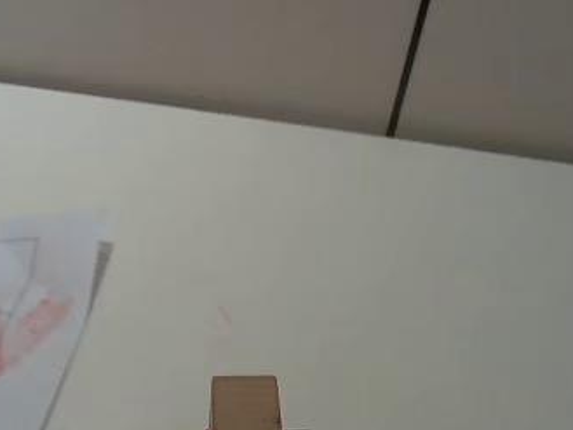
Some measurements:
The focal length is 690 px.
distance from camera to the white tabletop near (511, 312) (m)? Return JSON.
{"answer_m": 0.31}
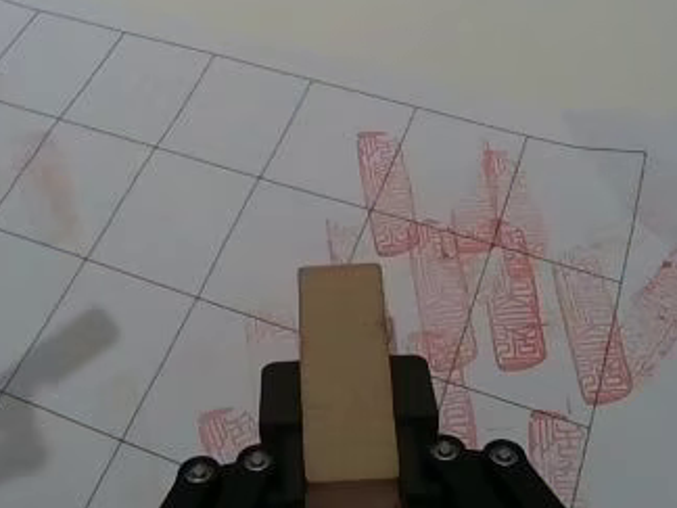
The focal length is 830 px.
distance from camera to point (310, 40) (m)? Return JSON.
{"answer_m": 0.25}
